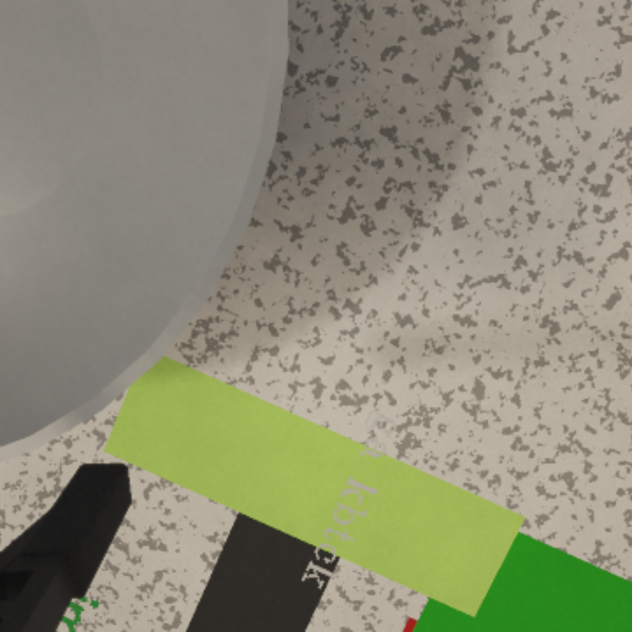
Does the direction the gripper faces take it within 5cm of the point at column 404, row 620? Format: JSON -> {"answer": false}
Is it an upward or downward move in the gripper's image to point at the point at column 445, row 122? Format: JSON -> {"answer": "up"}
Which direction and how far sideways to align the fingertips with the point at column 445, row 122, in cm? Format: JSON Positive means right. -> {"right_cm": 1.8}
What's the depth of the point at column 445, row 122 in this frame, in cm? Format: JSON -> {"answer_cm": 19.0}
